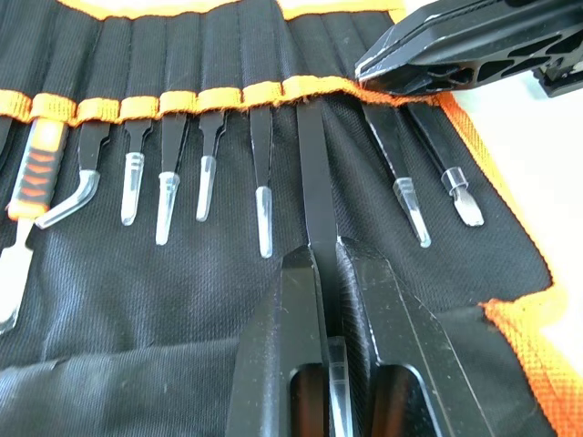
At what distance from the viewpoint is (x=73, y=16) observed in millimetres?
163

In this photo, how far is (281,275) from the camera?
0.259ft

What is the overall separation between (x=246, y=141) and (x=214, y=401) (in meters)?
0.087

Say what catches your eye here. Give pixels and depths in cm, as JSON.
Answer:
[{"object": "tweezers", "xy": [313, 173], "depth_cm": 11.8}]

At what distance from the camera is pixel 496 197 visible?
0.133 metres

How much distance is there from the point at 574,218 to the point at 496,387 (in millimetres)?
75

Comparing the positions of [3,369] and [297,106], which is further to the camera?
[297,106]

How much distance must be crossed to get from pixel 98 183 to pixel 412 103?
0.126 m

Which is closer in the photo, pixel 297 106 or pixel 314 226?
pixel 314 226

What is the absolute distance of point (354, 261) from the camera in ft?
0.262

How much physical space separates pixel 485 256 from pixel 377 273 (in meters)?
0.065

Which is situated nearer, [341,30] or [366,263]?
[366,263]

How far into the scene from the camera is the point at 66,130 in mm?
131

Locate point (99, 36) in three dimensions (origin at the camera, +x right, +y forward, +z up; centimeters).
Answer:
(-8.9, 16.4, 8.4)

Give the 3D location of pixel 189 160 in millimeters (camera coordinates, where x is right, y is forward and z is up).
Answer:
(-36, 127, 21)

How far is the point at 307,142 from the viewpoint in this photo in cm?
12.8

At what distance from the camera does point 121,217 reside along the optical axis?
0.383ft

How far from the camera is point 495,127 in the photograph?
6.09 inches
